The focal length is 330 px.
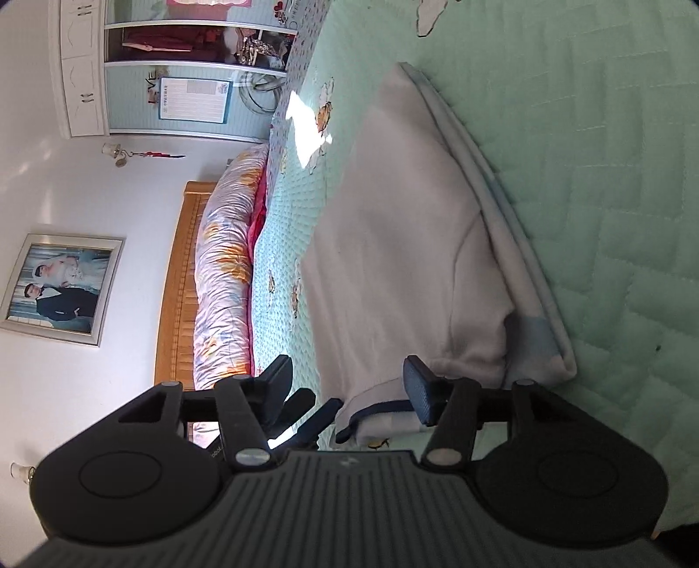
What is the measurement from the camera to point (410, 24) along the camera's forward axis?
20.7cm

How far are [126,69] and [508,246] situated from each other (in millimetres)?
2873

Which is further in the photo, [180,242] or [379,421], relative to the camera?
[180,242]

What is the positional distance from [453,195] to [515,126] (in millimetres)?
45

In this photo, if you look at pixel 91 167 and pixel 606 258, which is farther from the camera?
pixel 91 167

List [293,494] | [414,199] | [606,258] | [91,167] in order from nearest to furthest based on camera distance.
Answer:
[293,494] < [606,258] < [414,199] < [91,167]

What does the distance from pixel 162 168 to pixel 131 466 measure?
2.653 meters

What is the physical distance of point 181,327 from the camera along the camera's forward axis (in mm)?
1517

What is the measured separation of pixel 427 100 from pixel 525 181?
0.089 meters

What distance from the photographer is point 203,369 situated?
3.783ft

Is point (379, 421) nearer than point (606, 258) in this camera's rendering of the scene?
No

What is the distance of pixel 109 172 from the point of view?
1.904 m

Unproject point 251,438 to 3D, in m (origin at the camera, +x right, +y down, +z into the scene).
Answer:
(-0.022, 0.034, 0.064)

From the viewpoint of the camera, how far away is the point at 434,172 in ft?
0.478

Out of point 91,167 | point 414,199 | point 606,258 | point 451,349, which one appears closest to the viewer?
point 606,258

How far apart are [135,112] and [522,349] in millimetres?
3054

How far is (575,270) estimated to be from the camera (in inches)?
3.68

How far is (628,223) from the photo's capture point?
0.072 metres

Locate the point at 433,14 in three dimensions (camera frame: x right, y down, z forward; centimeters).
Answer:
(6.1, -20.3, 17.4)

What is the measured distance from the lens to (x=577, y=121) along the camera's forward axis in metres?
0.087

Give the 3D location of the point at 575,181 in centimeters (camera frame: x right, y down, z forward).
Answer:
(8.0, -3.8, 9.2)

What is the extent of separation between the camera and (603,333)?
80 millimetres

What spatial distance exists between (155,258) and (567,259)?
213.9 centimetres
